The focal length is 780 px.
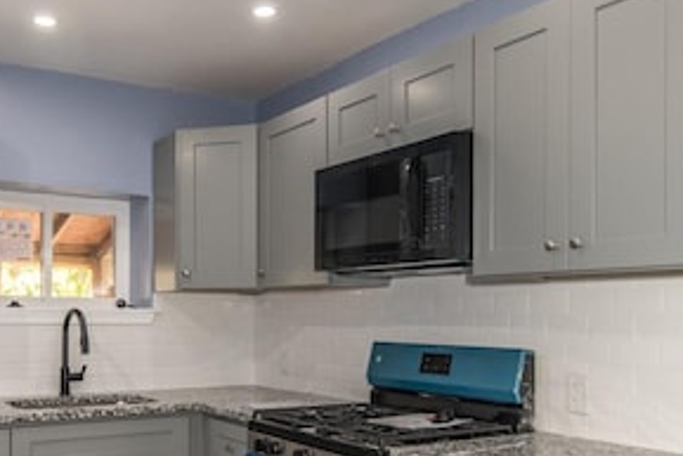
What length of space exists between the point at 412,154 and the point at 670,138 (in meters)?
0.85

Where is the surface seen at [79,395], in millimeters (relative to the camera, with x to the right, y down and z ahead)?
(-1269, 809, 3612)

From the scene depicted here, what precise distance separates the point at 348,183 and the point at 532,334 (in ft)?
2.85

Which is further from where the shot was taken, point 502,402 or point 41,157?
point 41,157

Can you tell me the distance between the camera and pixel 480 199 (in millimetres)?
2591

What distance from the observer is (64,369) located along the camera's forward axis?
3.54 m

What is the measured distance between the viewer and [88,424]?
122 inches

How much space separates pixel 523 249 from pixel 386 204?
22.4 inches

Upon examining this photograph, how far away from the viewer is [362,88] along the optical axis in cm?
312

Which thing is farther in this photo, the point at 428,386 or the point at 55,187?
the point at 55,187

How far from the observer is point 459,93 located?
8.86 ft

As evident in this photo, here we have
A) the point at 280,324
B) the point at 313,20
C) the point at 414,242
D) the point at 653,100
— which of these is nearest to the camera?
the point at 653,100

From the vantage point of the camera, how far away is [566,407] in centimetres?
264

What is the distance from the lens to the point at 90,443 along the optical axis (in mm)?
3085

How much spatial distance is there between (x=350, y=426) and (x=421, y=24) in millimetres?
1696

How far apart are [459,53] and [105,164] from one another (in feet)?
6.53

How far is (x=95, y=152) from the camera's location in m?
3.89

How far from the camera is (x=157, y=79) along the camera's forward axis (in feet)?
13.2

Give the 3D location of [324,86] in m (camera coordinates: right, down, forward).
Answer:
(-0.10, -0.69, 4.01)

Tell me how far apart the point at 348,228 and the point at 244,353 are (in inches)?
60.2

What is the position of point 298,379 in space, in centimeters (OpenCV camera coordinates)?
(-22, 77, 392)

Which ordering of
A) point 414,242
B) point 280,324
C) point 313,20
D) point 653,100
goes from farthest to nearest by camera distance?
1. point 280,324
2. point 313,20
3. point 414,242
4. point 653,100

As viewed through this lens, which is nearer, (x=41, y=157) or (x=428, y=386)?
(x=428, y=386)
